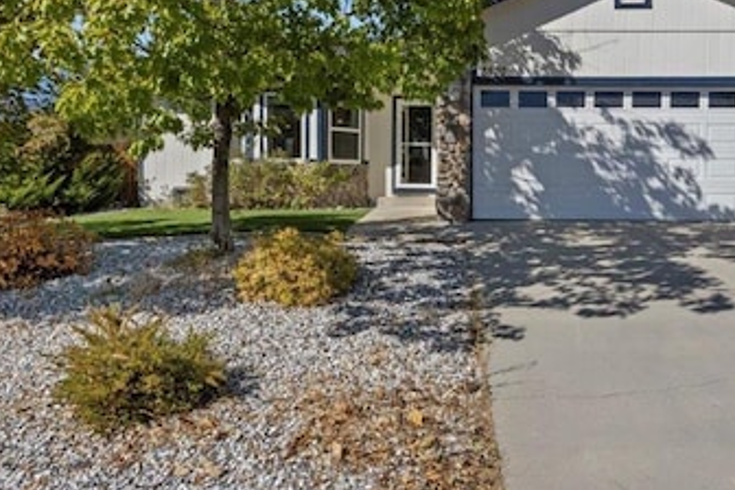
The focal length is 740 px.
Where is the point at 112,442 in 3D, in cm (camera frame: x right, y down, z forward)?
(-137, 107, 427)

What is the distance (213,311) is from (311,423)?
2.64 meters

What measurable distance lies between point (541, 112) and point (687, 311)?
6.96 m

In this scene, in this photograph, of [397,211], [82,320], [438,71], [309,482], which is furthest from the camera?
[397,211]

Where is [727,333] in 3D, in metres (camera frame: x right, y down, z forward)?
(2.92, 0.72, 5.82)

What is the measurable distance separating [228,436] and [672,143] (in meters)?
10.7

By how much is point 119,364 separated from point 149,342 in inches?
8.6

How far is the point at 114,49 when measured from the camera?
5498 mm

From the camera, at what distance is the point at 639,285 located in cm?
764

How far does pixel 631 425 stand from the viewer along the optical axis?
4230mm

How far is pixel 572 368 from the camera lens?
17.1ft

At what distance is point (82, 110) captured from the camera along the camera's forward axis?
6133mm

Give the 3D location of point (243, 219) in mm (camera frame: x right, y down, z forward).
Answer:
(-2213, -474, 13843)

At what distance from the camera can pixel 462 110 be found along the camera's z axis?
1286 centimetres

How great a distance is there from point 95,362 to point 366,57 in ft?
11.7

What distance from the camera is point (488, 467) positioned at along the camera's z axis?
12.6 ft

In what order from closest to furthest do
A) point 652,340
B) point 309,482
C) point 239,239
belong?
point 309,482, point 652,340, point 239,239

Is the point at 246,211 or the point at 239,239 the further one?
the point at 246,211

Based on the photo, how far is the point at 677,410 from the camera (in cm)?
440

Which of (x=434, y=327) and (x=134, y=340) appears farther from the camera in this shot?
(x=434, y=327)

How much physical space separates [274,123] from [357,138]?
801 cm

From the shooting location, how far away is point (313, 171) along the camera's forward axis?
16.4 meters
